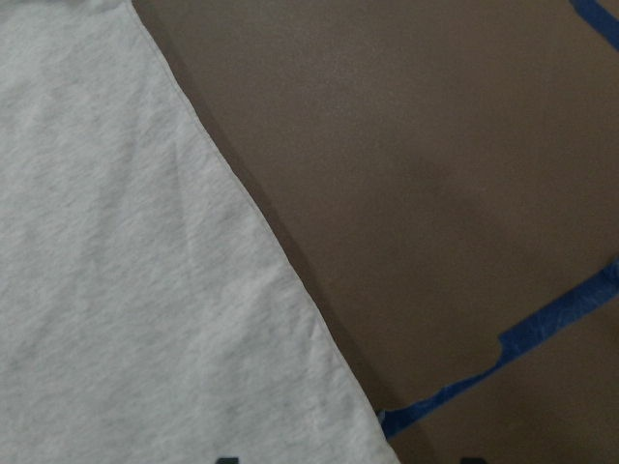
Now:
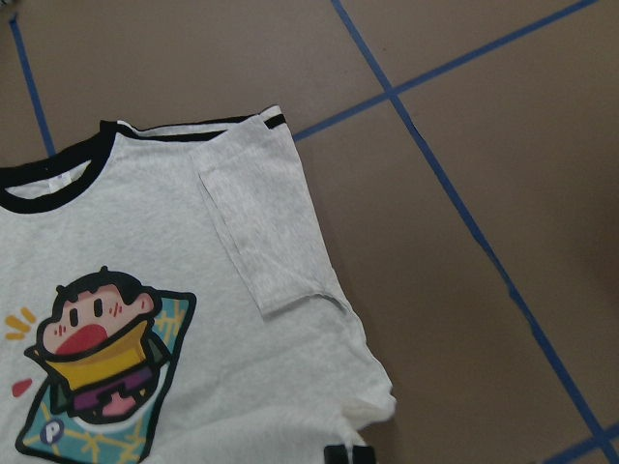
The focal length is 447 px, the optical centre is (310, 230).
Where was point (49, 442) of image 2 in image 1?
out of view
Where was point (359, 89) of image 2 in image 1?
out of view
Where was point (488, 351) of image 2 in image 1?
[489, 63]
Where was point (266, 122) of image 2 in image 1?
out of view
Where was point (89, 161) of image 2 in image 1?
out of view
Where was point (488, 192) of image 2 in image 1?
out of view
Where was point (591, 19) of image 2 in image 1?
out of view
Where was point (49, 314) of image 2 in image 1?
out of view
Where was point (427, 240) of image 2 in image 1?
out of view
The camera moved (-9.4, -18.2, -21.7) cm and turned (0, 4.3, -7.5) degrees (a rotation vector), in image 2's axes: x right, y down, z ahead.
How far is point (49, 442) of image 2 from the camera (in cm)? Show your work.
In image 1: out of view, so can't triangulate
Depth by eye ≈ 43.8 cm
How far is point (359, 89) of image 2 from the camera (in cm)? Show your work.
In image 1: out of view, so can't triangulate
Depth by eye ≈ 52.5 cm
